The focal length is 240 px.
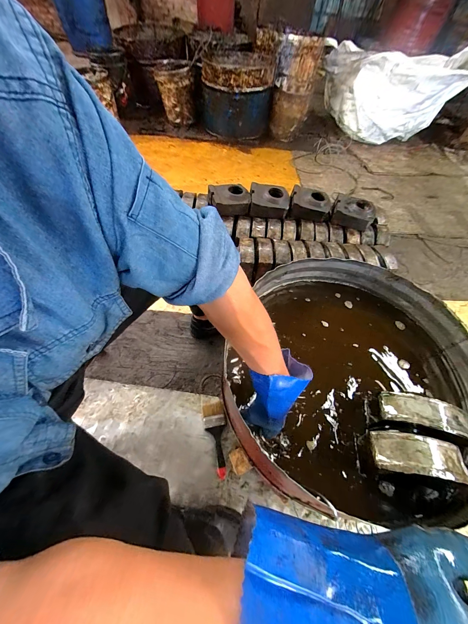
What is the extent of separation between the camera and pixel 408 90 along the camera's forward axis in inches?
70.45

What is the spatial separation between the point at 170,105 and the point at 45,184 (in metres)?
2.63

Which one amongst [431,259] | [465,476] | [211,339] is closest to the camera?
[465,476]

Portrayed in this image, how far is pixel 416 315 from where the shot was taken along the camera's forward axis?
655 mm

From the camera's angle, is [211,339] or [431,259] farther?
[431,259]

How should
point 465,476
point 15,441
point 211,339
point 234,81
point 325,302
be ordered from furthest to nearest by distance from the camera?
point 234,81, point 211,339, point 325,302, point 465,476, point 15,441

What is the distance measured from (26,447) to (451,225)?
2.30 metres

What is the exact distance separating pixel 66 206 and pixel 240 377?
455mm

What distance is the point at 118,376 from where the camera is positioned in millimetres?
838

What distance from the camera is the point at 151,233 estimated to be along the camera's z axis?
0.23 m

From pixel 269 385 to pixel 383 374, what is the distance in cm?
34.8

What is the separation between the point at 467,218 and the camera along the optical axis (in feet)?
5.44

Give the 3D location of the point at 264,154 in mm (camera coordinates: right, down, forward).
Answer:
(248, -1290, 1921)

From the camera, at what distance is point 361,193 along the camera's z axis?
178.9 cm

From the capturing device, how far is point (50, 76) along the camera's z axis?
148mm

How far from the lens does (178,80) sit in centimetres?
191.5

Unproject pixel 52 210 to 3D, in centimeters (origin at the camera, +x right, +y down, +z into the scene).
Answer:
(-13.9, -7.7, 18.0)

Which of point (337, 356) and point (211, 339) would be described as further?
point (211, 339)

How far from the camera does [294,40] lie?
1.83m

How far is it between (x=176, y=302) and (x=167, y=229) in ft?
0.34

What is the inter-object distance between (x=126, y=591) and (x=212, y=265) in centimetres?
27.1

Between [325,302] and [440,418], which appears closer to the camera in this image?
[440,418]

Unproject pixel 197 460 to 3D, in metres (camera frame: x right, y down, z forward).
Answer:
(-0.111, 0.449, 0.711)
